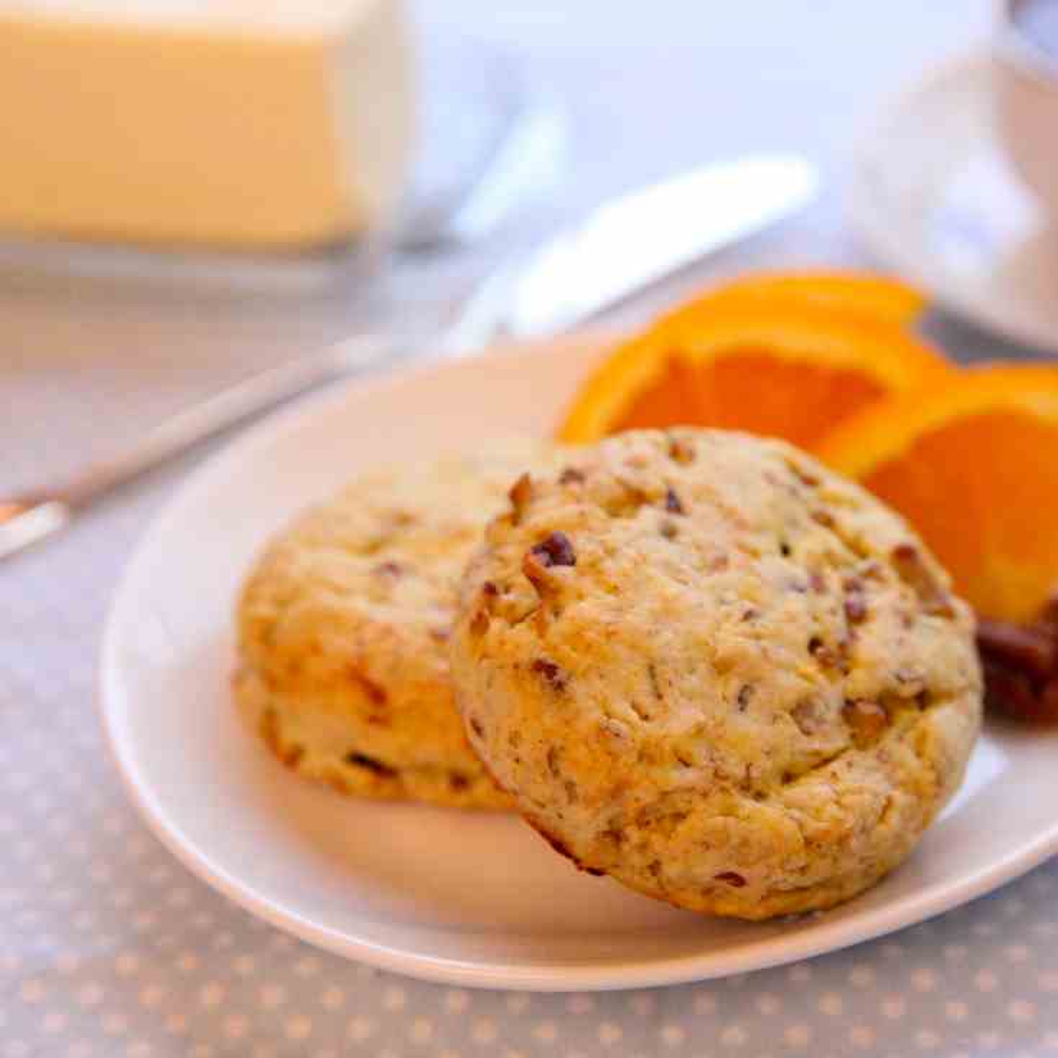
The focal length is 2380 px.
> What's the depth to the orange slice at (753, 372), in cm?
40.0
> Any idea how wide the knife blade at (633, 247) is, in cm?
1.9
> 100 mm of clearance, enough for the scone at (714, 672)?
yes
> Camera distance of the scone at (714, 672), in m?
0.316
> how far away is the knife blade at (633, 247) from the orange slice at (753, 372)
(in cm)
9.8
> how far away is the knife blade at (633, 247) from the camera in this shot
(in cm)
49.1
